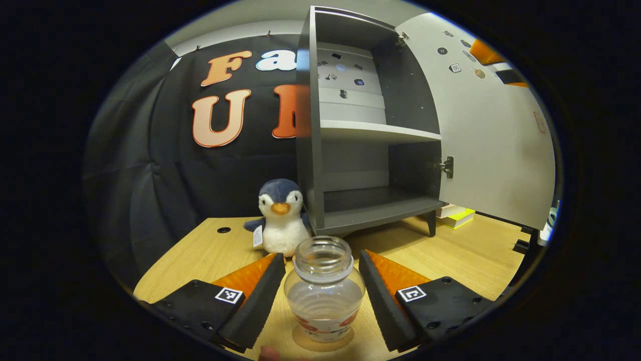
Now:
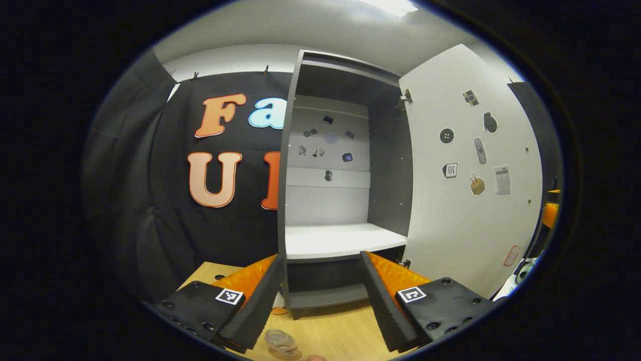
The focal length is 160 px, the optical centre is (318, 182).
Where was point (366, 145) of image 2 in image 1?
[375, 75]
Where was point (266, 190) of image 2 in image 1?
[277, 119]
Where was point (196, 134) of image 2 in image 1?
[202, 84]
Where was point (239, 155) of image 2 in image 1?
[248, 91]
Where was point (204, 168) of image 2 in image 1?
[210, 109]
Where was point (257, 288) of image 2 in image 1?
on the gripper
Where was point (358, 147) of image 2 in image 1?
[368, 76]
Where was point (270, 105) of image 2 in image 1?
[276, 55]
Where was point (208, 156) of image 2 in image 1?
[214, 98]
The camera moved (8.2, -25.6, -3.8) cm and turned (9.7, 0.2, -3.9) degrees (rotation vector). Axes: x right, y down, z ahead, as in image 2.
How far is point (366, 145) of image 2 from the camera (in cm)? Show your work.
Same point in image 1: (375, 75)
Lens distortion: too large to triangulate
Depth ≈ 69.6 cm
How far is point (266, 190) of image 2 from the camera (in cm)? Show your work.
Same point in image 1: (277, 119)
Lens distortion: too large to triangulate
Depth ≈ 74.3 cm
